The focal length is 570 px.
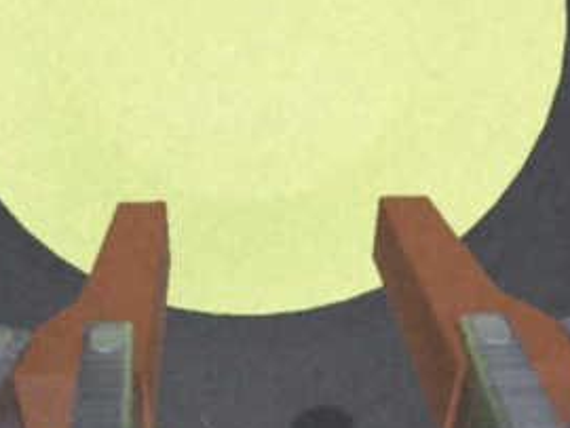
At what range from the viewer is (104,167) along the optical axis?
0.18 meters

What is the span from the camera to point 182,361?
0.25m

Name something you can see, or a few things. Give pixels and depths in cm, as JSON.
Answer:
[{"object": "plate", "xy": [252, 13], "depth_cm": 15.6}]

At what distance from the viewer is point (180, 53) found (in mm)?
161

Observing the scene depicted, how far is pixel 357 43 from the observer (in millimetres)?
165

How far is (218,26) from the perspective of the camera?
0.16 meters

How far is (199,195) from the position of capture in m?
0.19
